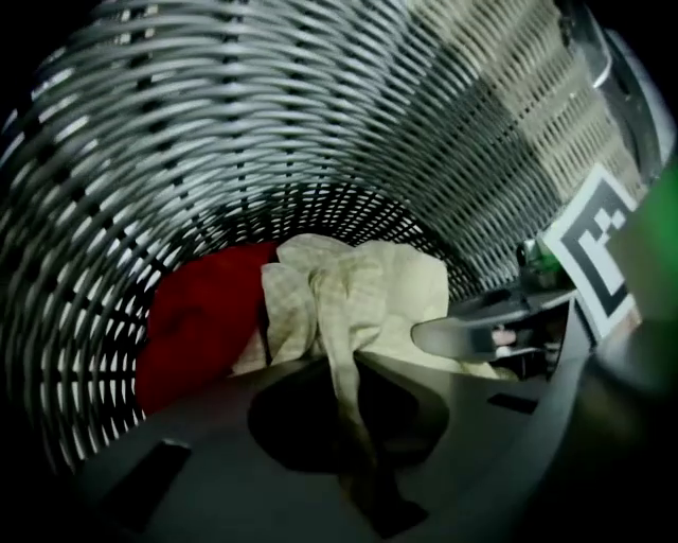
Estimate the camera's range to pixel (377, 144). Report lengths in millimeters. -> Around 111 mm
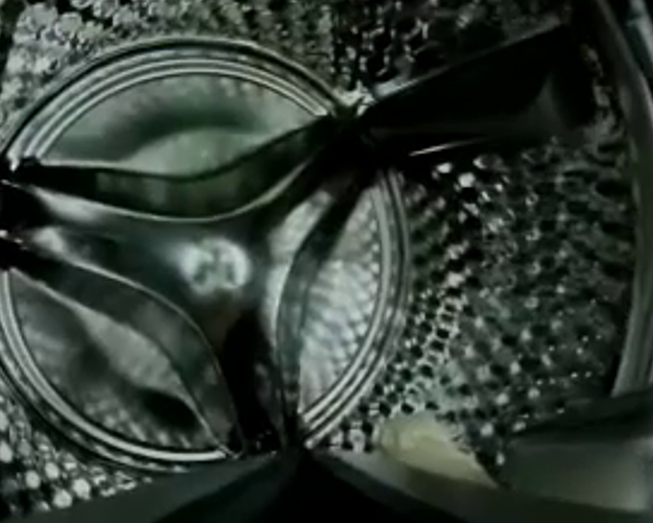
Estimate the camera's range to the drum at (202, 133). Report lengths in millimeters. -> Around 388 mm
